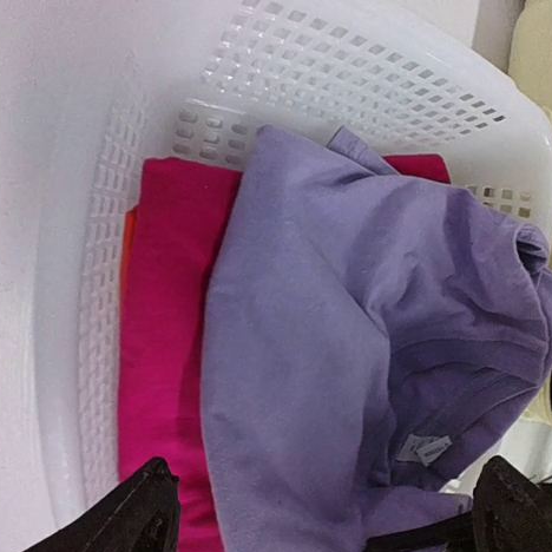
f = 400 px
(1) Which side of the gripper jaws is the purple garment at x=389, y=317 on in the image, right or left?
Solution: right
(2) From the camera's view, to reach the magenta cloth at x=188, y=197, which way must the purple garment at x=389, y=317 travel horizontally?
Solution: left
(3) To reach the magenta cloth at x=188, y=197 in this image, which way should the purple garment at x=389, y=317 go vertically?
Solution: up
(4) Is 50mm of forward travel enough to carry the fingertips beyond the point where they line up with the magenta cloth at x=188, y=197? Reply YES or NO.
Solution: NO
